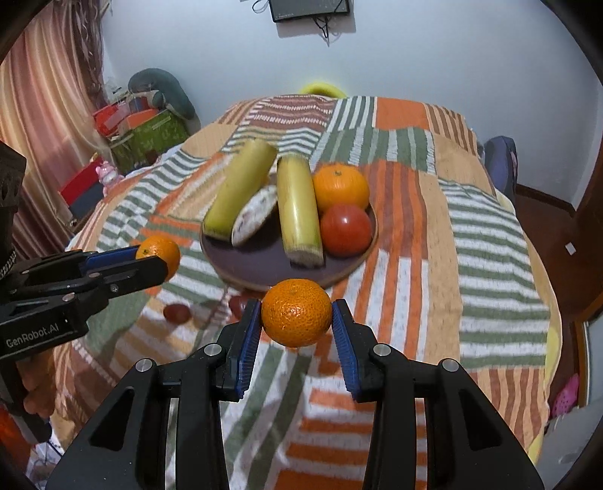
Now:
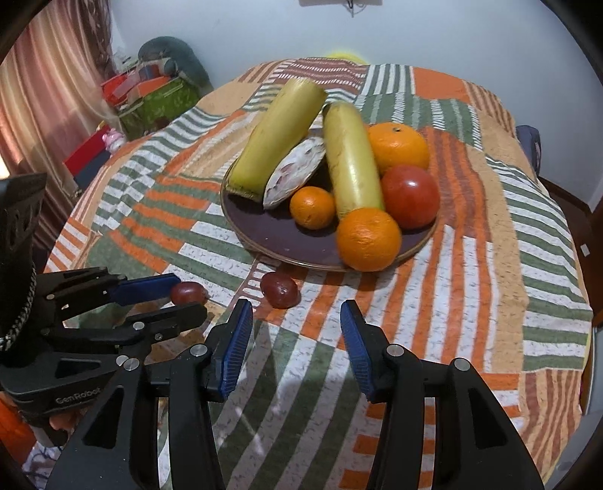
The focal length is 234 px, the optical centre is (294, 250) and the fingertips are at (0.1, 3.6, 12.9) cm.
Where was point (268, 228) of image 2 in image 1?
[236, 261]
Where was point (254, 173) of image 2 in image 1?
[222, 219]
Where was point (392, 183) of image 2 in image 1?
[329, 221]
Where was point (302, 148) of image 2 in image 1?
[258, 197]
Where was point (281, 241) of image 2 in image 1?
[245, 270]
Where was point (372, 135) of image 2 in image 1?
[316, 180]
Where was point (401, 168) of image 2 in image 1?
[338, 207]
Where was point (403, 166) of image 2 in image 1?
[340, 205]
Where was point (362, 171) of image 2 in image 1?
[303, 214]
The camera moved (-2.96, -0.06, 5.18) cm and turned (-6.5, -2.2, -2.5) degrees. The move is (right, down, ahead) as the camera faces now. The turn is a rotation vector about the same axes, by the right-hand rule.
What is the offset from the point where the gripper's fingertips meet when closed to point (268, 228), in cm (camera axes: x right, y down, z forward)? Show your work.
In image 1: (236, 261)
Lens distortion: too large to triangulate
Depth by eye: about 17.5 cm
Right of the camera = (x - centre x) * depth / focal length = (268 - 294) * 17.5 / 234 = -1.9 cm
Down from the camera = (y - centre y) * depth / focal length = (228 - 250) * 17.5 / 234 = -1.6 cm
Offset = (right, down, depth) - fingertips = (-1.9, -1.6, 17.5) - (0.1, 3.6, 12.9) = (-2.0, -5.2, 4.6) cm
Is that point where the fingertips would close? no
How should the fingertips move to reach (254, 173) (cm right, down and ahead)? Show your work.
In image 1: (222, 219)
Lens distortion: too large to triangulate
Depth by eye: about 16.5 cm
Right of the camera: about -3.0 cm
Down from the camera: about -5.6 cm
Offset = (right, down, depth) - fingertips = (-3.0, -5.6, 16.5) - (0.1, 3.6, 12.9) = (-3.1, -9.2, 3.6) cm
Is that point where the fingertips would close? no
